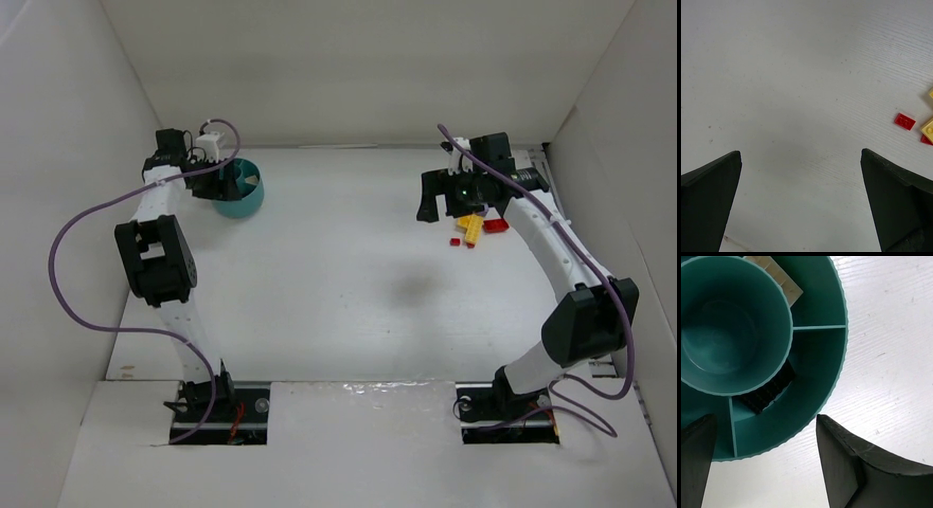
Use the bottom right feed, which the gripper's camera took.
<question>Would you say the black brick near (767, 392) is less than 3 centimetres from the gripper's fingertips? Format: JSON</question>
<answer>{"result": false}</answer>
